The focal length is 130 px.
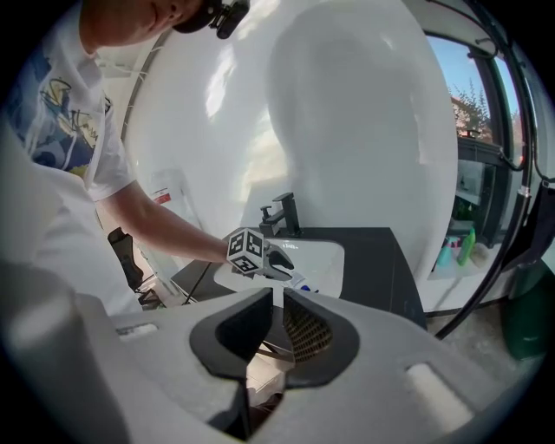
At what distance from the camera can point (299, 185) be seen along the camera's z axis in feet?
1.78

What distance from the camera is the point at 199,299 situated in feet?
1.08

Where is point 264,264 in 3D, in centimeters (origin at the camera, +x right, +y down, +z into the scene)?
(-3.9, 11.3, 35.0)

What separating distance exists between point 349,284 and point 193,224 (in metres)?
1.15

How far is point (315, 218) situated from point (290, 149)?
31.2 centimetres

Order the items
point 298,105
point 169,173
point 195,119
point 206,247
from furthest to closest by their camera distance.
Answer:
point 169,173 → point 195,119 → point 298,105 → point 206,247

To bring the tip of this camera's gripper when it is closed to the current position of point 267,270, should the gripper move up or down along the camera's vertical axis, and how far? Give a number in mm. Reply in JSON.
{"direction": "down", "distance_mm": 76}

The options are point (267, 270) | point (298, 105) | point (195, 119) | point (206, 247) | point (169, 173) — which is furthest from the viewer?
point (169, 173)

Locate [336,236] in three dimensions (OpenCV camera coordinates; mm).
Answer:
(229, 53, 495)

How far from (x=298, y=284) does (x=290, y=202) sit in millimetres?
314

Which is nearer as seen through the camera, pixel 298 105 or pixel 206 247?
pixel 206 247

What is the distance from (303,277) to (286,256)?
0.429 ft

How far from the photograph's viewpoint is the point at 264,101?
43.2 centimetres

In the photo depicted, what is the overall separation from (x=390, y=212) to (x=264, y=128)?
626 mm

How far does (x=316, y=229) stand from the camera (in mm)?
581

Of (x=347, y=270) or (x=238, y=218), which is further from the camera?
(x=238, y=218)

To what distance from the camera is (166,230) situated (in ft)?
0.79

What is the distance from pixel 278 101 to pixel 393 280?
713mm

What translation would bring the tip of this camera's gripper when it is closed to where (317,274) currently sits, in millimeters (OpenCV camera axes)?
(151, 140, 355)

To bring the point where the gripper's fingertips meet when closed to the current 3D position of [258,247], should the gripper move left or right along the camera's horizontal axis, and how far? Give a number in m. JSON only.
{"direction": "left", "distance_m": 0.043}

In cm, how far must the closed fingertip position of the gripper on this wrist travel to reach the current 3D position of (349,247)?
39.8

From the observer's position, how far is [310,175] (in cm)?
50.7

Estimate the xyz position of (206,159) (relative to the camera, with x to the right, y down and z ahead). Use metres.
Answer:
(-0.444, -0.387, 0.700)

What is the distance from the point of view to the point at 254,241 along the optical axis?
0.32 meters

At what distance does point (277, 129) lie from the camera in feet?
1.55

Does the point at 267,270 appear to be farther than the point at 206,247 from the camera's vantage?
Yes

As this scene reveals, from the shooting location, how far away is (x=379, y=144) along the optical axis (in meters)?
0.35
